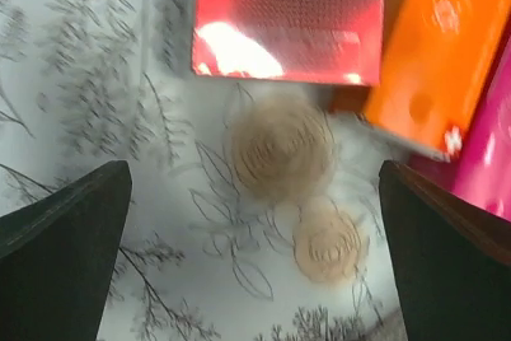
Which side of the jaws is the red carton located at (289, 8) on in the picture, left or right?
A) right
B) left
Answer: A
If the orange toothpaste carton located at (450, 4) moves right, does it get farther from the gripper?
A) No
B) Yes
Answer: B
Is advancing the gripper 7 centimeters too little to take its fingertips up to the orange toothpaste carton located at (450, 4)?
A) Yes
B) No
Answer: B
